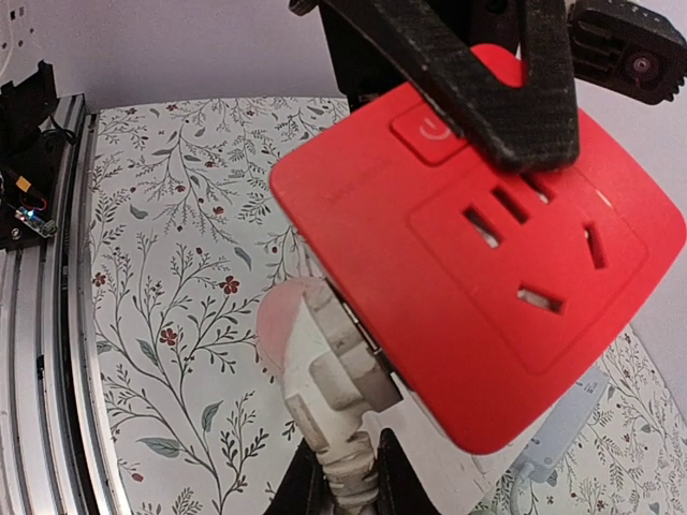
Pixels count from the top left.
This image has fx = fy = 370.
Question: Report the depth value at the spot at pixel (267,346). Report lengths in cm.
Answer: 27.6 centimeters

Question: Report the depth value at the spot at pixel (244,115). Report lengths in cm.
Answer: 51.5 centimeters

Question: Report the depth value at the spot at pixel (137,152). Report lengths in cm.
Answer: 40.3 centimeters

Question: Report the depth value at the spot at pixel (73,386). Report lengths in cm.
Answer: 23.1 centimeters

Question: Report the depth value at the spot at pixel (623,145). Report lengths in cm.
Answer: 46.0 centimeters

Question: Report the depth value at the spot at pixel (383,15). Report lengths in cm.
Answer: 5.8 centimeters

